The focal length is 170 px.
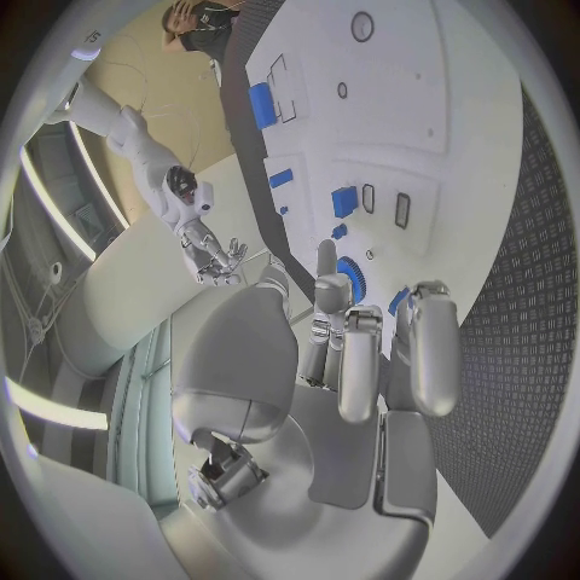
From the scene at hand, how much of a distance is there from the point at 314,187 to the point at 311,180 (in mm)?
10

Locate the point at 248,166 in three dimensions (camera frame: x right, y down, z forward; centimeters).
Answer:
(-14.9, -33.4, 46.9)

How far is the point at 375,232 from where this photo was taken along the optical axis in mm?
153

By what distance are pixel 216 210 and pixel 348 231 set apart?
149.2 cm

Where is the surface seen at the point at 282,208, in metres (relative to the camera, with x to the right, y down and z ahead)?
(-0.022, -0.132, 0.304)

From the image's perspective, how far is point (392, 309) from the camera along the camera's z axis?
144mm

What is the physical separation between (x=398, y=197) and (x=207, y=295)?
5.457ft

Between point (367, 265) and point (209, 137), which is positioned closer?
point (367, 265)

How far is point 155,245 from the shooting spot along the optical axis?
1086 millimetres

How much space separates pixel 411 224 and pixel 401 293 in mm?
60

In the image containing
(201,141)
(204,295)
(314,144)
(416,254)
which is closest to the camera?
(416,254)

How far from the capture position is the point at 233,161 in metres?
1.237

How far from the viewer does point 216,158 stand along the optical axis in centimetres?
117.7

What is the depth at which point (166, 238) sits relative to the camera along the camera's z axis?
1.127 meters

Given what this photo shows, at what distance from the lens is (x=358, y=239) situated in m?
0.186

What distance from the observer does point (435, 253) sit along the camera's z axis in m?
0.101

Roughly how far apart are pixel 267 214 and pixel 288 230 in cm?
18.5

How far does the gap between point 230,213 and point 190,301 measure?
2.682 ft

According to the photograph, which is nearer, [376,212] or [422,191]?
[422,191]

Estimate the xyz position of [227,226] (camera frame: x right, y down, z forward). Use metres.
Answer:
(-0.643, -0.519, 1.482)

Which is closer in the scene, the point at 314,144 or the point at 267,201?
the point at 314,144

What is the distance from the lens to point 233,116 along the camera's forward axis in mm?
377

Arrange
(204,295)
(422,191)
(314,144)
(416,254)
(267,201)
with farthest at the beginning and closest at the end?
(204,295) → (267,201) → (314,144) → (416,254) → (422,191)
